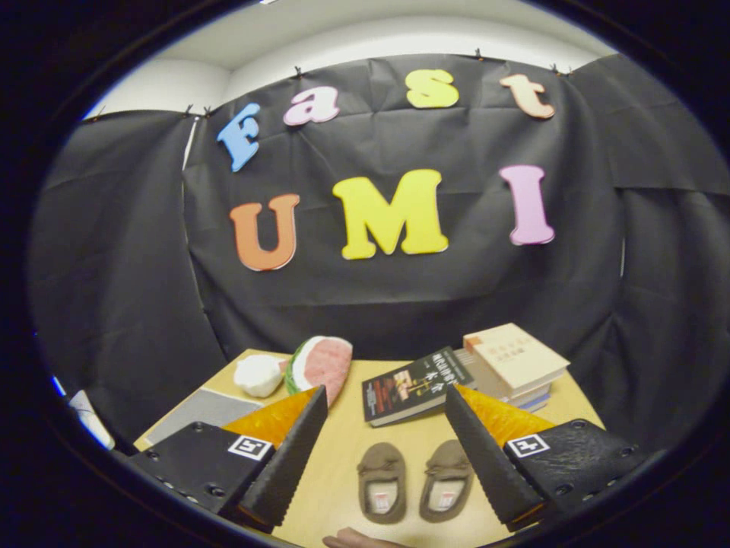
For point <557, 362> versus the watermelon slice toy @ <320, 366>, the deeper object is the watermelon slice toy @ <320, 366>.
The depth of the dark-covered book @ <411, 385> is 51 cm.
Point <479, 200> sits 71 cm from the camera.
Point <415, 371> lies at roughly 55 cm from the camera.
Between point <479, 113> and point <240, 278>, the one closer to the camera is point <479, 113>.
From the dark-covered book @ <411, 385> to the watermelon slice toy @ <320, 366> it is 23 cm.
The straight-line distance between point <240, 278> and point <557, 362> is 113 cm.
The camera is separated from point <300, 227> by 87 cm.
